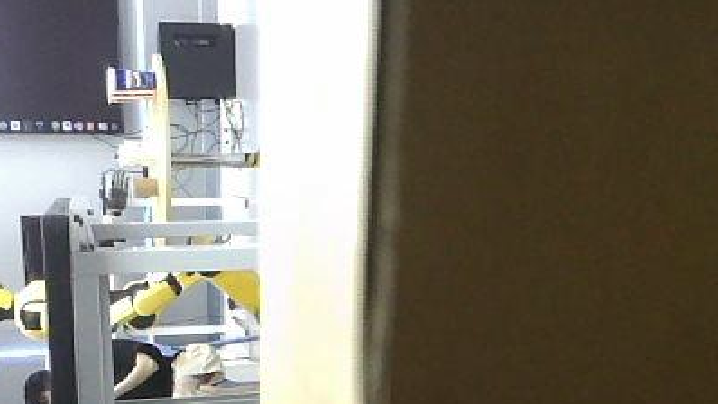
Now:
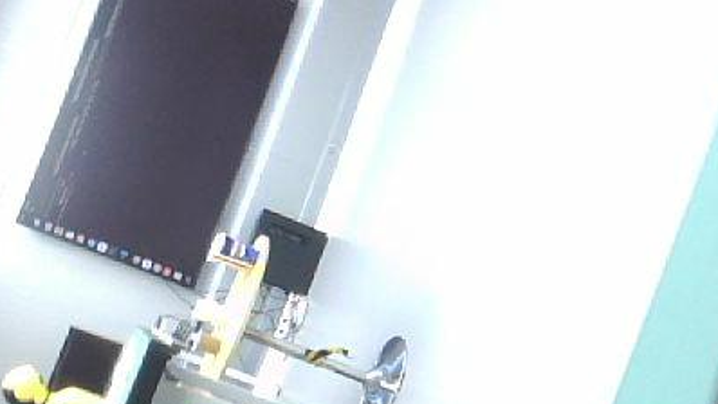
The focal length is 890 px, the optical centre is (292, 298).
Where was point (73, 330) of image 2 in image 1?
[24, 219]
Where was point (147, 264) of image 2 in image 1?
[67, 126]
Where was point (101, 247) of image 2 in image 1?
[15, 126]
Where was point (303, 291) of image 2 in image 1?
[231, 93]
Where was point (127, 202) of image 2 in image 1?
[20, 71]
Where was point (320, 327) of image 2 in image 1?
[254, 125]
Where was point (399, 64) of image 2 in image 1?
out of view
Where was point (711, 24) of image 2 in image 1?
out of view
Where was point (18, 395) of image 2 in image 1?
out of view
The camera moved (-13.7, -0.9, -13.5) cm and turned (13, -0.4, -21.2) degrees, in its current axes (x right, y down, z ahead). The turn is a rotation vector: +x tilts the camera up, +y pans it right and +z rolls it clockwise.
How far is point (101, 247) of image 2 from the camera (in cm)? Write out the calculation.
Same point in image 1: (15, 126)
Lens distortion: small
With the camera's turn undone = (15, 126) rotated by (-13, 0.4, 21.2) degrees = (72, 241)
Parallax in x = 72 − 101 = -29 px
Pixels from centre = 72 − 292 = -220 px
Depth = (focal length × move right − pixels from centre × move ahead) / parallax = (890 × (-13.7) − (-220) × (-13.5)) / (-29) = (-12193 − 2970) / (-29) = -15163 / (-29) = 522.9 cm
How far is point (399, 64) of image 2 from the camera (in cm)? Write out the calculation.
Same point in image 1: out of view, so can't triangulate
Estimated depth ≈ 496.2 cm
